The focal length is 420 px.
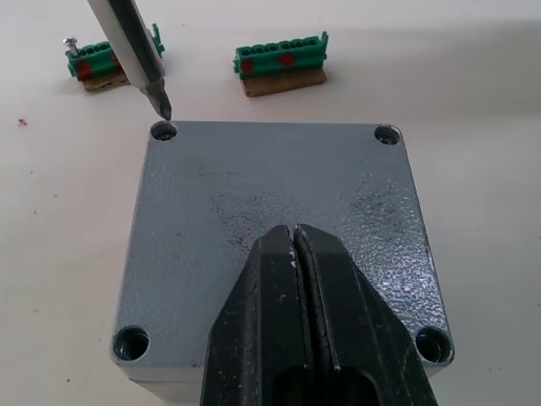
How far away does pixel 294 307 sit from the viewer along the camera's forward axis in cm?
6.4

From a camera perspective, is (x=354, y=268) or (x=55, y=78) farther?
(x=55, y=78)

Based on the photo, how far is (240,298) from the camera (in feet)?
0.237

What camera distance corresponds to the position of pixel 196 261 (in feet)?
0.321

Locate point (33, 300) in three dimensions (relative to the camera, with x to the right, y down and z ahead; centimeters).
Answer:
(-7.7, 3.2, 13.1)

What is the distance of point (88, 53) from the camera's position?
189 millimetres

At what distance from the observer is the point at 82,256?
0.459 ft

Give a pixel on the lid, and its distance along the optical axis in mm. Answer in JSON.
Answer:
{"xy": [262, 175], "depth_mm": 113}

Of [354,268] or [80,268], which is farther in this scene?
[80,268]

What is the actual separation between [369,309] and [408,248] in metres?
0.044

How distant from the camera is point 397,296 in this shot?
9.5cm

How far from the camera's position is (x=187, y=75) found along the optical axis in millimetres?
201

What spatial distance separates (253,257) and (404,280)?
0.122 feet

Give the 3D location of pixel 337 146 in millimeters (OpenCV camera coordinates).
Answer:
(19, -16, 121)

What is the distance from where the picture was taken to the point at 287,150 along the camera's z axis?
0.119m

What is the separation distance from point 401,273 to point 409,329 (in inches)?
0.55

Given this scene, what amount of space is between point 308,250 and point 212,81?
137 mm

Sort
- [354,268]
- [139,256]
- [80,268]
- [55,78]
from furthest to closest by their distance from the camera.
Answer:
1. [55,78]
2. [80,268]
3. [139,256]
4. [354,268]
